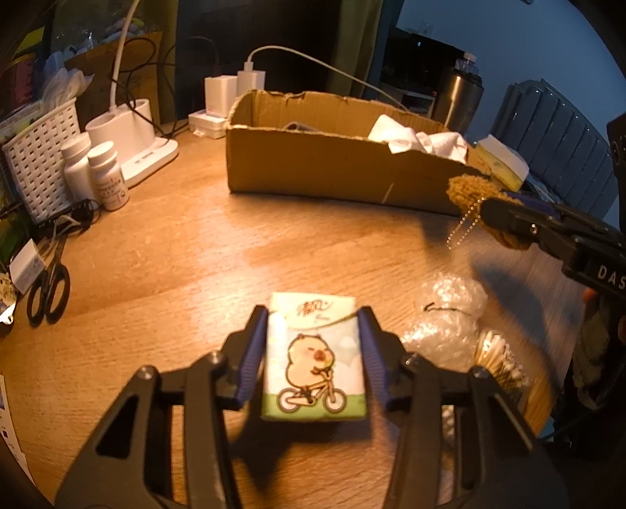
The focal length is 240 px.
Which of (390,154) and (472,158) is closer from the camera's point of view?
(390,154)

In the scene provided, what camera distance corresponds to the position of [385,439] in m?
0.10

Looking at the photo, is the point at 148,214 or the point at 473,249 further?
the point at 473,249

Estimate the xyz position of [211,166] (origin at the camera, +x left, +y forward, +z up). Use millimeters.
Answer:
(109, 234, 94)

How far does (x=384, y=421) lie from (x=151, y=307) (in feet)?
0.51

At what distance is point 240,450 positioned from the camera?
0.278 ft

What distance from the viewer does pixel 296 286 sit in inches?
6.11

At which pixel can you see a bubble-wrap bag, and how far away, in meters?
[450, 313], 0.113 meters

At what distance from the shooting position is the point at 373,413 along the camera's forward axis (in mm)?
107

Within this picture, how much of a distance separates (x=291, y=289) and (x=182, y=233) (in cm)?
9.8

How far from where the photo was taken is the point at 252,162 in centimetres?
18.0

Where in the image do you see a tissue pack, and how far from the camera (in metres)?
(315, 360), 0.098 metres

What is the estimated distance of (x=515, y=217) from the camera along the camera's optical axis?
0.322 feet

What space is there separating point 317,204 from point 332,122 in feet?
0.42

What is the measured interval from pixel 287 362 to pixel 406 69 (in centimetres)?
194.9

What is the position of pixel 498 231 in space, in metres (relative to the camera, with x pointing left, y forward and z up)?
(-0.118, 0.117, 0.013)

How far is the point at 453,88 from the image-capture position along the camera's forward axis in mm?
298

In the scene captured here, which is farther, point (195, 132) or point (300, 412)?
point (195, 132)

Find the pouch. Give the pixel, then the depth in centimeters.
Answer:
(470, 192), 13.0 centimeters

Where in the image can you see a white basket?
[39, 157]

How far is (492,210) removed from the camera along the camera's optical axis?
0.371ft
